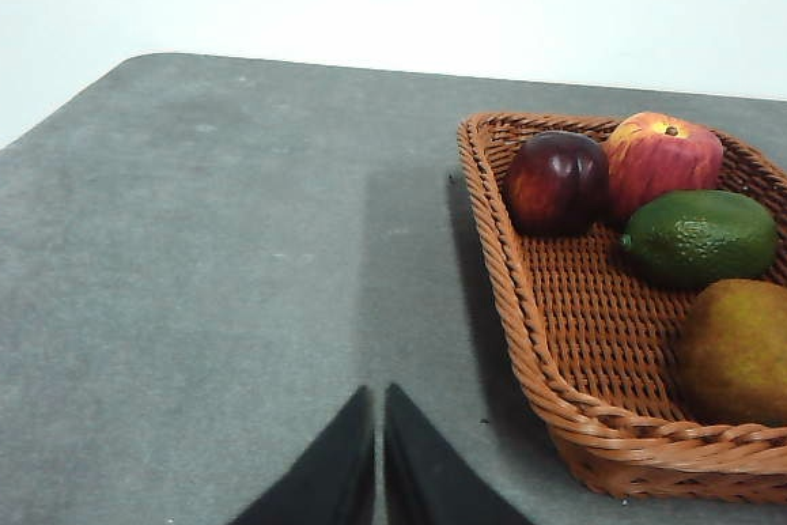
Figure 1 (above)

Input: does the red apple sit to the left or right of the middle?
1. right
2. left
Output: 1. right
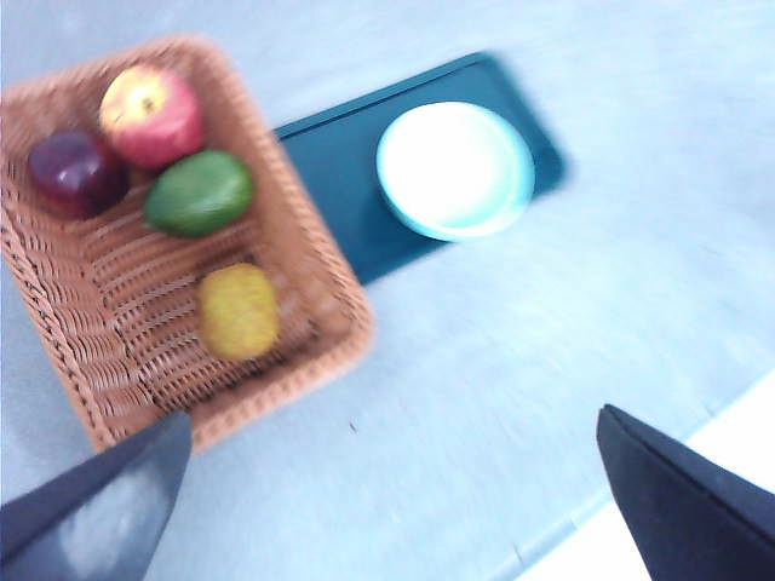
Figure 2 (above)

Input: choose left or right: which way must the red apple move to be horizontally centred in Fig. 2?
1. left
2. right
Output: 2. right
